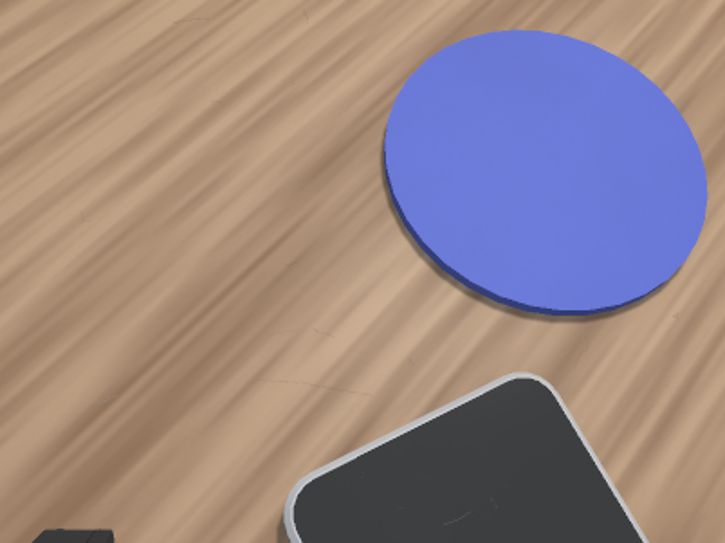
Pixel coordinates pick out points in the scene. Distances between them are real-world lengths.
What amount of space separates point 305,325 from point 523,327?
5.8 cm

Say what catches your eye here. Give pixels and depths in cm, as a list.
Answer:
- coaster (545, 172): 22.0 cm

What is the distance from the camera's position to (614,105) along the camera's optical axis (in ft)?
0.764

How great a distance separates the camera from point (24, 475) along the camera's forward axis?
0.581ft

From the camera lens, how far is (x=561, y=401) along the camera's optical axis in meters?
0.185

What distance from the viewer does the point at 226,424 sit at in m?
0.185

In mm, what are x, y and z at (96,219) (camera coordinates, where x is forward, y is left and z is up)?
(207, 69, 13)

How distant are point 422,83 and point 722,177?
0.320ft

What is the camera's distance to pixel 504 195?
0.215 m

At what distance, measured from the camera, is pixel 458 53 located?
237mm

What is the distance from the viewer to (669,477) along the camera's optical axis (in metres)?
0.186

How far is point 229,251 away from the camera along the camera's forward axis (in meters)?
0.206

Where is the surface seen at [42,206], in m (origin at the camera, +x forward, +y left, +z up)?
(0.208, 0.083, 0.017)
